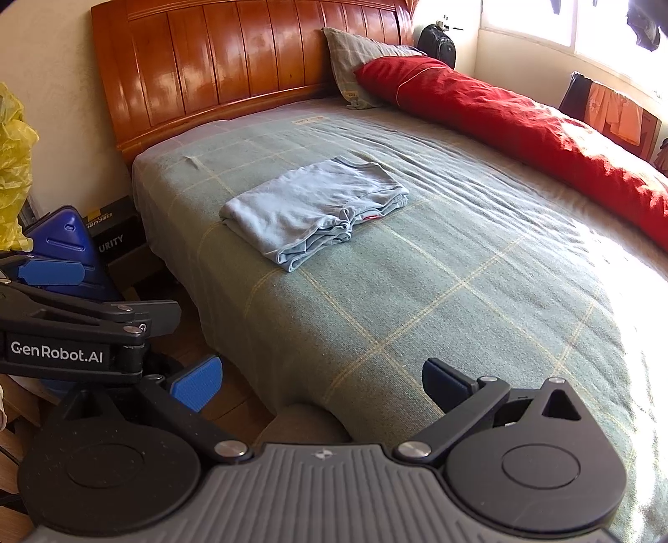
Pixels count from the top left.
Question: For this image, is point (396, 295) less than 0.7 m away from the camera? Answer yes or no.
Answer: Yes

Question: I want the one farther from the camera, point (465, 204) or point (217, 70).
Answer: Point (217, 70)

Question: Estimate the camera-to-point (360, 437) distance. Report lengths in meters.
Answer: Roughly 0.285 m

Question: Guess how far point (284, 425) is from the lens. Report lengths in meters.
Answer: Roughly 0.338 m

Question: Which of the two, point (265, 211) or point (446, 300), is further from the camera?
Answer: Point (265, 211)

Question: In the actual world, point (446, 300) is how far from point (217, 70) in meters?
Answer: Roughly 1.023 m

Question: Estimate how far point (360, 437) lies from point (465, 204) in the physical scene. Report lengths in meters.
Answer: Roughly 0.427 m

